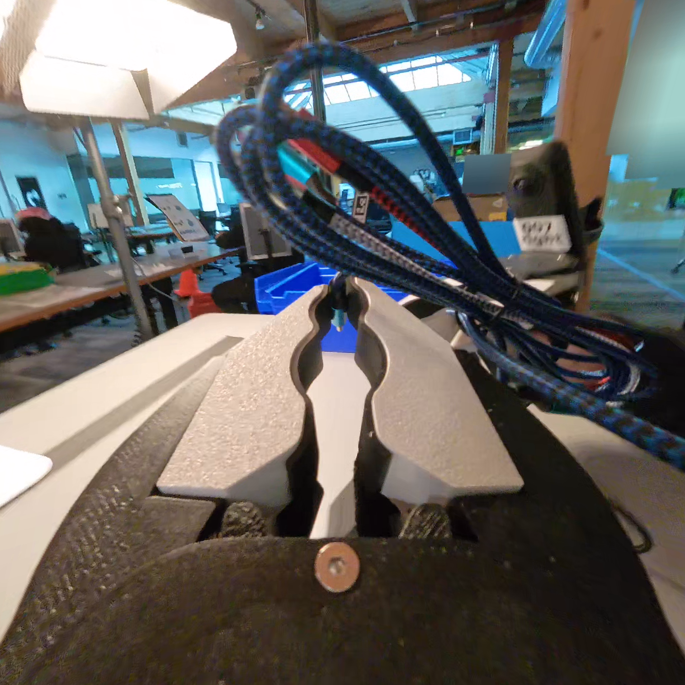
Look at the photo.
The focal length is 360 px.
Need the closer of the point at <78, 27> and the worktop at <184, 361> to the camera. point at <78, 27>
What's the z-distance of the point at <647, 310> from the camera? (in millimetres) Just the number. 2764
Tell me the distance between the point at <78, 27> and the worktop at <184, 361>. (in millimetres) Just the number. 442
Is the point at <124, 524> less than 100 mm out from the lens? True or false? True
What depth does the camera see the point at <421, 129> at? (in millimetres) Just the number. 88
distance from the point at <421, 129> to the point at <124, 524>? (in millimetres) Just the number. 103
Distance from camera to the point at <115, 265> minus distance to the point at <309, 274>: what is it? (in millimetres) Just the number. 1710
